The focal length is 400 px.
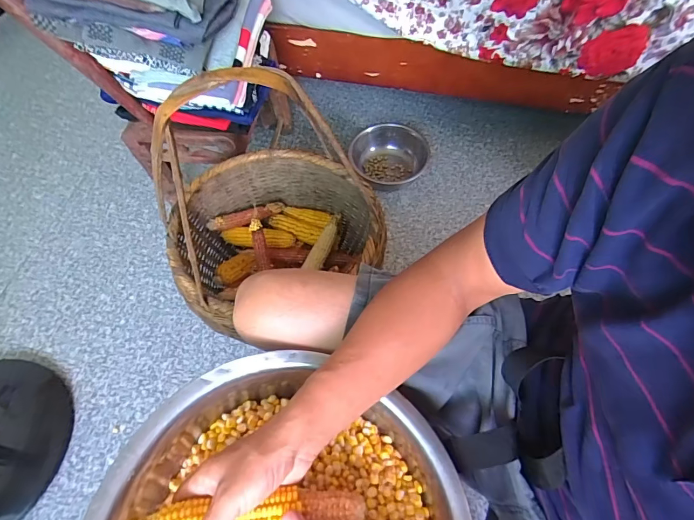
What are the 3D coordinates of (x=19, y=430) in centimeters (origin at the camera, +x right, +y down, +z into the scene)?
(-74.6, 38.7, 94.4)

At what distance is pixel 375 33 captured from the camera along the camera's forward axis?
3.290ft

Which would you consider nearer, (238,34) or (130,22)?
(130,22)

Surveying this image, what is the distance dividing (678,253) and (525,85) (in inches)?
36.87

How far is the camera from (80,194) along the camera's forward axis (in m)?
1.168

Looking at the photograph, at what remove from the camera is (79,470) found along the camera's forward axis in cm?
83.5

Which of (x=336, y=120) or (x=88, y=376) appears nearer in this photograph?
(x=88, y=376)

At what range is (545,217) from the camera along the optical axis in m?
0.292

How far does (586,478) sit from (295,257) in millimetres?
684

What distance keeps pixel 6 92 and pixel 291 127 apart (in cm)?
101.2

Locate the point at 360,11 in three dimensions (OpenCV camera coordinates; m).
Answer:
(0.034, -0.607, 0.956)

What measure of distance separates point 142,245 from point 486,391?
3.158ft

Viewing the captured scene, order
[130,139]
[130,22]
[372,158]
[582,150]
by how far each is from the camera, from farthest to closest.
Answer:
[372,158], [130,139], [130,22], [582,150]

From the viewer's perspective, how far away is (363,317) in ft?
1.331

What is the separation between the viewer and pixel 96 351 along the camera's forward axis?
3.112 feet

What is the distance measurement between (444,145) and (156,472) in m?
1.092

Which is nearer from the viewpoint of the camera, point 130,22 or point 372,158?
point 130,22

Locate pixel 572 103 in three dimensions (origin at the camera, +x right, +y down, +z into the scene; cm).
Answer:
(59.7, -41.5, 103.3)

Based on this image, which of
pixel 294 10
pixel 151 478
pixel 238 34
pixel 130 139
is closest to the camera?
pixel 151 478

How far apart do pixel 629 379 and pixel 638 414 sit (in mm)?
23

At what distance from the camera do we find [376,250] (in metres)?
0.712

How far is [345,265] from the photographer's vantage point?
0.909 meters

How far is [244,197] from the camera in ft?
3.048
